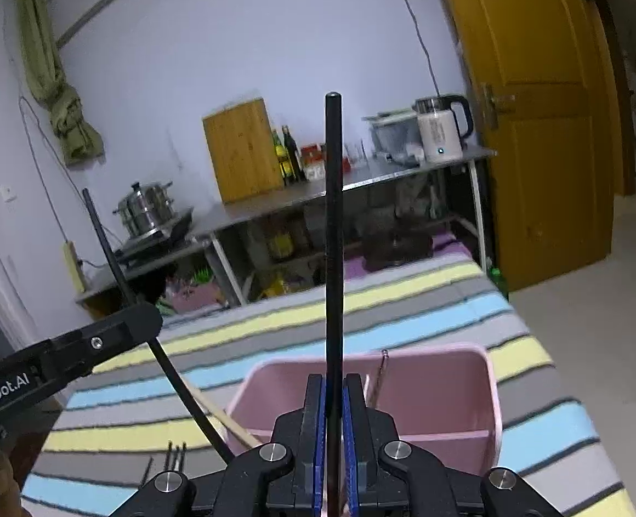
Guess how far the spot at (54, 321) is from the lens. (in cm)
Looks like 107.9 cm.
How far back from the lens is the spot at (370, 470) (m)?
Roughly 0.069 m from the viewpoint.
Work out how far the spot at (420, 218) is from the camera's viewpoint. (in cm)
Approximately 148.5 cm.
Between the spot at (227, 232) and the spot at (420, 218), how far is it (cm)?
Around 84.6 cm.
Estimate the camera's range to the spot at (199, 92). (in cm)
Close to 140.9 cm.
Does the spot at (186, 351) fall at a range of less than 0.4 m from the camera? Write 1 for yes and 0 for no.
0
